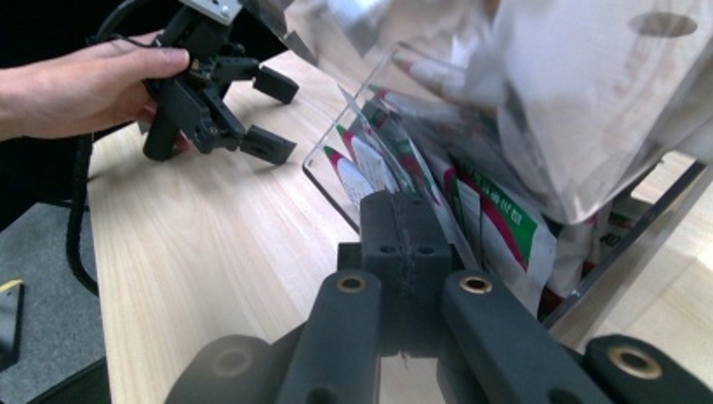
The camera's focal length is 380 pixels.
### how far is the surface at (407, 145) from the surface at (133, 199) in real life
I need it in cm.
29.0 cm

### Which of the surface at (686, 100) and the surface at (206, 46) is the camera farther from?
The surface at (206, 46)

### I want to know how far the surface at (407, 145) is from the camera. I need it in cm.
13.9 cm

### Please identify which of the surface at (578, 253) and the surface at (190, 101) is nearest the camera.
The surface at (578, 253)

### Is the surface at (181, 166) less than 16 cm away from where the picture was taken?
No

